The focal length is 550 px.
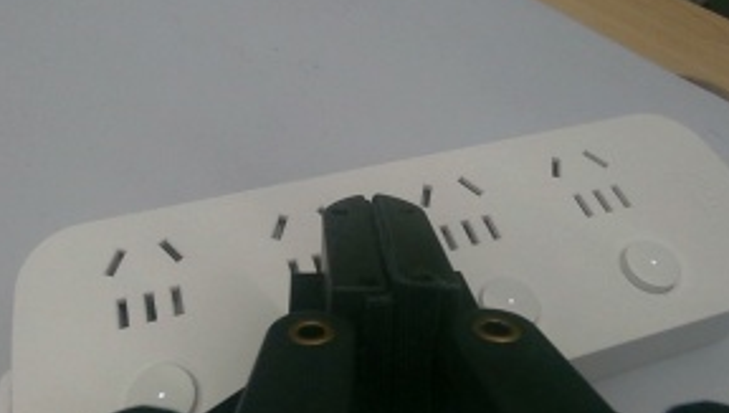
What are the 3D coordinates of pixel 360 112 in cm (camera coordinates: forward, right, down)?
(21.6, -0.2, -3.7)

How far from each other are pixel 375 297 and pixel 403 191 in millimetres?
83

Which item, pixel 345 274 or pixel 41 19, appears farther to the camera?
pixel 41 19

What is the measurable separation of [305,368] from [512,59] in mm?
211

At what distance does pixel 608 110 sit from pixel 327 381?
0.685ft

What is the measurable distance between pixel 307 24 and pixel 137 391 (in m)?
0.180

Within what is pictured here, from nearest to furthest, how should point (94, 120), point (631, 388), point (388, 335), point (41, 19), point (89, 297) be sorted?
point (388, 335) → point (89, 297) → point (631, 388) → point (94, 120) → point (41, 19)

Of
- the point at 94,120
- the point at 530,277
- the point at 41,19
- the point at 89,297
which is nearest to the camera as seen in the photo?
the point at 89,297

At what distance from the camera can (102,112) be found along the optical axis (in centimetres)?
19.8

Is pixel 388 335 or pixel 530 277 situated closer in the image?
pixel 388 335

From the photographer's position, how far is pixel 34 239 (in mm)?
164

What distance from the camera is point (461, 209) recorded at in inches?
6.08

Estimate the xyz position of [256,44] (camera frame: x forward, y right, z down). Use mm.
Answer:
(232, -46, -69)

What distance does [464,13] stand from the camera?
26.1 centimetres

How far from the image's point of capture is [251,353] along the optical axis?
12.2cm

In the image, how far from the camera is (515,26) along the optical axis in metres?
0.260

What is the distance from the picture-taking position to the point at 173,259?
13.3cm

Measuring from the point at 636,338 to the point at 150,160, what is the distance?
157 mm

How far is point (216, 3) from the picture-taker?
0.244 metres

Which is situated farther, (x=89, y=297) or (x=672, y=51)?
(x=672, y=51)

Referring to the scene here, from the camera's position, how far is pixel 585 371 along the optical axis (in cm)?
14.8

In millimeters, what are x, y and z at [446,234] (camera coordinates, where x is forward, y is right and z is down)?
(149, 21, 7)
